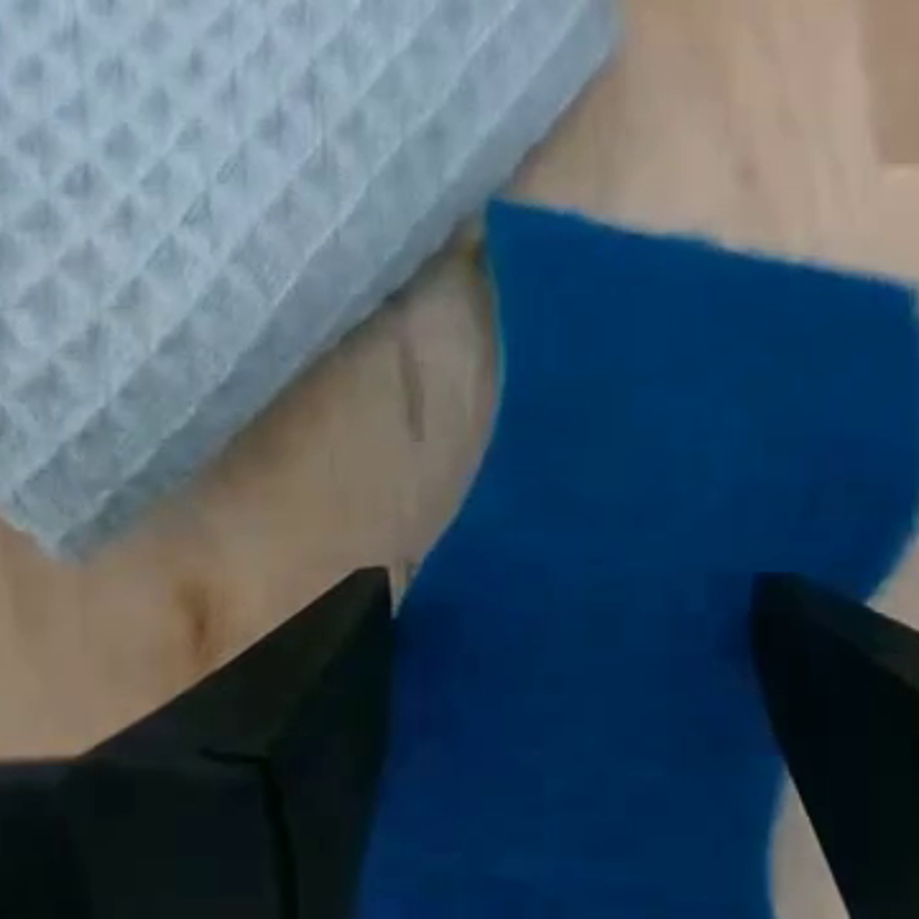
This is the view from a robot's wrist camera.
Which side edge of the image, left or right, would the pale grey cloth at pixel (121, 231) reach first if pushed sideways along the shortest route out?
left
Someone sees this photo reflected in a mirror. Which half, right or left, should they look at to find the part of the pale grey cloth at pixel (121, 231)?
right
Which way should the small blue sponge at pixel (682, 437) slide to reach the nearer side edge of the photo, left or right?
right
